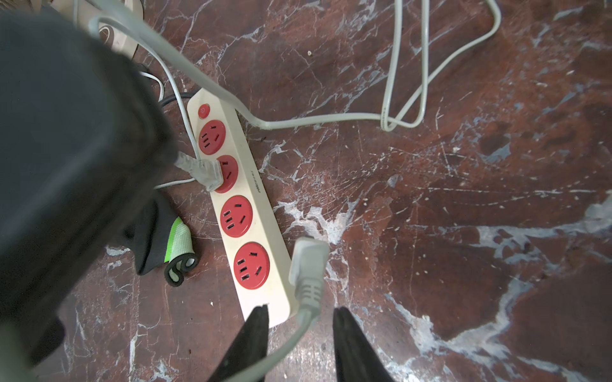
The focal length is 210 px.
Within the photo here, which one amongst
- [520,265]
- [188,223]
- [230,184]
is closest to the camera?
[520,265]

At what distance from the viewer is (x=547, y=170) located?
14.2 cm

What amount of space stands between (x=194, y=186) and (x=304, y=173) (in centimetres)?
15.1

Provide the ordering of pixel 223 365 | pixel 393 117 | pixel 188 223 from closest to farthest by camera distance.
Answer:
pixel 223 365
pixel 393 117
pixel 188 223

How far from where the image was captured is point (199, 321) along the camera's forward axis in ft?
0.774

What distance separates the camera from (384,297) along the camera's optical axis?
168mm

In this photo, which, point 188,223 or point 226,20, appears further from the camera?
point 226,20

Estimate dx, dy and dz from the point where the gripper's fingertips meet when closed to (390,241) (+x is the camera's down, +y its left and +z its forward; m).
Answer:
(-0.014, -0.073, 0.077)

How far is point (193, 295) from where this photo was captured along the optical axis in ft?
0.804

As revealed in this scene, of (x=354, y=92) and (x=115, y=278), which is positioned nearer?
(x=354, y=92)

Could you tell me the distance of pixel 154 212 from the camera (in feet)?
0.907

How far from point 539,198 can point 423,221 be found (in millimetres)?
69

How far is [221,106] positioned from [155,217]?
159 mm

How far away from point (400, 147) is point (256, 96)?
0.562ft

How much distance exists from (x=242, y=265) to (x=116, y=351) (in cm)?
25.2

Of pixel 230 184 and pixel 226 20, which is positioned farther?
pixel 226 20

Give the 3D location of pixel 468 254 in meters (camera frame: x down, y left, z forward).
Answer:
(0.041, -0.120, 0.151)

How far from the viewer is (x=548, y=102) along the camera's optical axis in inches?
5.80

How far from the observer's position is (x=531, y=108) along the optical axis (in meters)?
0.150

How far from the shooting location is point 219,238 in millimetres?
244

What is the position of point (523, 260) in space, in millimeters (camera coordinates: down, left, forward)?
(41, -146, 139)

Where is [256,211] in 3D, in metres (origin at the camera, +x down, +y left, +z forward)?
(0.016, 0.038, 0.195)

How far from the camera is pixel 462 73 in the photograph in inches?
6.75

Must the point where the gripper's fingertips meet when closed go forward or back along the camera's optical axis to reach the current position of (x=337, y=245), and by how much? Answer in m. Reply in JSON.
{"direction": "forward", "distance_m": 0.094}

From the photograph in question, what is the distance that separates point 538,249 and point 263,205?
201 mm

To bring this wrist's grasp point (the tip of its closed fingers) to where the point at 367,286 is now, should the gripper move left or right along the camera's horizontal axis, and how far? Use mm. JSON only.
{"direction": "right", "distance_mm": 56}

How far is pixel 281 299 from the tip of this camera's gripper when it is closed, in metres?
0.082
